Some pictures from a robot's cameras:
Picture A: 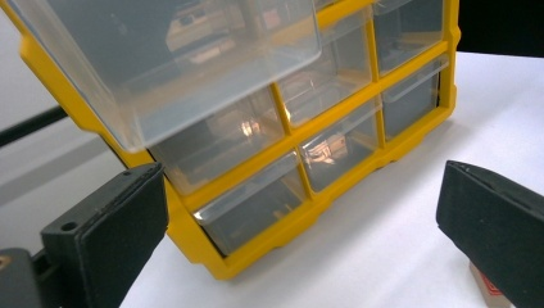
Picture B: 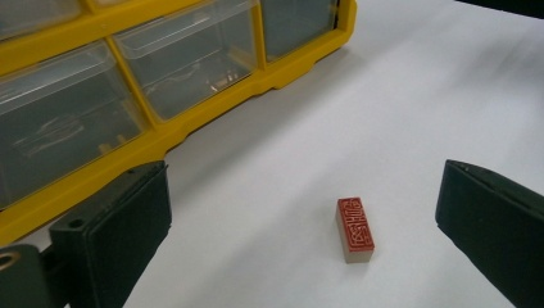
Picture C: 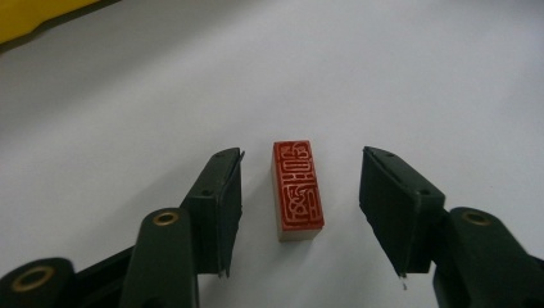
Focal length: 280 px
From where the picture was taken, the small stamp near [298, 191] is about ten centimetres away.
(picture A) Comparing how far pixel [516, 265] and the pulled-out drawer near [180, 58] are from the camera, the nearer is pixel [516, 265].
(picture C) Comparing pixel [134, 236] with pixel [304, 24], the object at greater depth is pixel [304, 24].
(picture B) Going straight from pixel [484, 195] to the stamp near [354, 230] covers ten centimetres.
